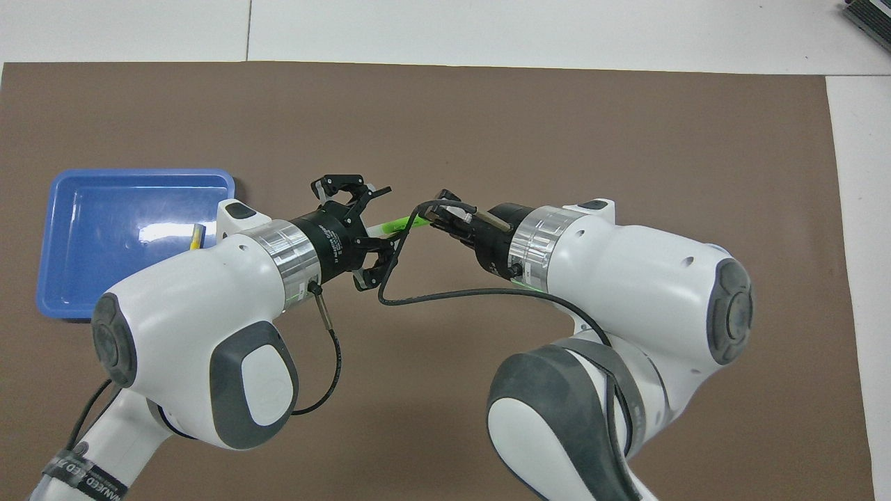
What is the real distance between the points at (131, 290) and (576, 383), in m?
0.326
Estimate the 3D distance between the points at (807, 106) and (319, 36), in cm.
96.4
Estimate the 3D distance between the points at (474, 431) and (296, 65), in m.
0.764
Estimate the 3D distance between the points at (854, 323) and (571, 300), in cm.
80.2
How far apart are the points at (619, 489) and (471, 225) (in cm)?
26.6
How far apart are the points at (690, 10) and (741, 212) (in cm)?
42.3
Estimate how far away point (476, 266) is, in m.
0.881
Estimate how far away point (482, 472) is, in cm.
82.6
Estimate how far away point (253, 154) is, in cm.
89.8
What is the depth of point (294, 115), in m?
0.917
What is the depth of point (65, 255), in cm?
86.2
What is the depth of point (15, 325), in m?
0.850
